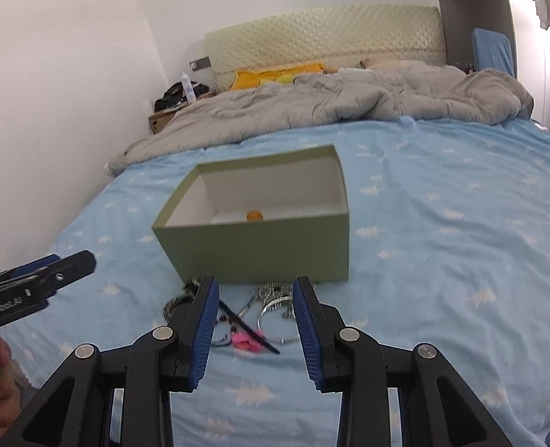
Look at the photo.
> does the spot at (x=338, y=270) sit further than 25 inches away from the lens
no
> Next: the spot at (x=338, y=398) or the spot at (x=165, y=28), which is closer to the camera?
spot at (x=338, y=398)
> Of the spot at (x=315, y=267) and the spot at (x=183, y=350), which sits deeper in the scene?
spot at (x=315, y=267)
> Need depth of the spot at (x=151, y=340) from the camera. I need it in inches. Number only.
2.7
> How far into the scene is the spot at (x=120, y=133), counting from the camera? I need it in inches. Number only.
53.8
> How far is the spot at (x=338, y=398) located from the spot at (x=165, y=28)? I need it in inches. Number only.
92.1
